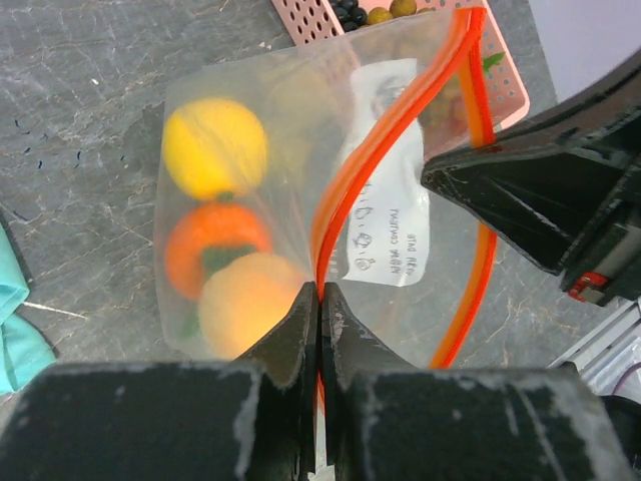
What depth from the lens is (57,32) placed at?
1.040 ft

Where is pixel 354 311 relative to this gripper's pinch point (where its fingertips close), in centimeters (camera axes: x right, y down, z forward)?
(3.2, 5.7, 26.9)

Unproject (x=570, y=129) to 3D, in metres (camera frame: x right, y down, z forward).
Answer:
(0.089, -0.040, 0.141)

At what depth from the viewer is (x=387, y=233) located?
21.0 cm

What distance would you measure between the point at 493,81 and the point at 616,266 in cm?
39.8

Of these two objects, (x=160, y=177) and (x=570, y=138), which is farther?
(x=160, y=177)

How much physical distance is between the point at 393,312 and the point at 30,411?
0.426 metres

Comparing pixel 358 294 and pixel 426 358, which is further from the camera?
pixel 426 358

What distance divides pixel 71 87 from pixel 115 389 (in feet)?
1.217

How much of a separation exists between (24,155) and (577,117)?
1.191 ft

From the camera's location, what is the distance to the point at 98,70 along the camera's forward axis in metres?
0.328

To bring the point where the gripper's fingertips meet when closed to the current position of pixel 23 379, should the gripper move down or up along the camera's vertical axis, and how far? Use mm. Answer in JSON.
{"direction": "down", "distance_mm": 81}

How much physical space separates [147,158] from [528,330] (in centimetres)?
51.9

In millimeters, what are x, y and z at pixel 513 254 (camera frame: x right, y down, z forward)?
(258, 20, 538)

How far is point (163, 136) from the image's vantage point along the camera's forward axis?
0.338 metres

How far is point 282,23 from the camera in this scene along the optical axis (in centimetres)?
41.0

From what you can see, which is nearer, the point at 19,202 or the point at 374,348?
the point at 374,348

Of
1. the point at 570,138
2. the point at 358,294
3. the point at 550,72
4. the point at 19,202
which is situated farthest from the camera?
the point at 550,72

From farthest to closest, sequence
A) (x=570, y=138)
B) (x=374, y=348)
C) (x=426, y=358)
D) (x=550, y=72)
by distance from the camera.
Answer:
1. (x=550, y=72)
2. (x=426, y=358)
3. (x=570, y=138)
4. (x=374, y=348)

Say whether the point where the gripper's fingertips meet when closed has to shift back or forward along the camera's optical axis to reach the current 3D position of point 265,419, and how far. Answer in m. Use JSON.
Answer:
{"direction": "back", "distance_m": 0.112}

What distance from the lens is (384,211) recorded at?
0.206 m

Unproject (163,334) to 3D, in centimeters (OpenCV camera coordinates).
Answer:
(-13.9, 8.1, 33.2)

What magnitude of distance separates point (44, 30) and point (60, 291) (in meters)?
0.211

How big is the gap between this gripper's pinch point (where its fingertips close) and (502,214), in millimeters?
97

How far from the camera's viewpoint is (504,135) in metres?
0.173

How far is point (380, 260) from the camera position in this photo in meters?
0.217

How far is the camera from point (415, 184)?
0.655 feet
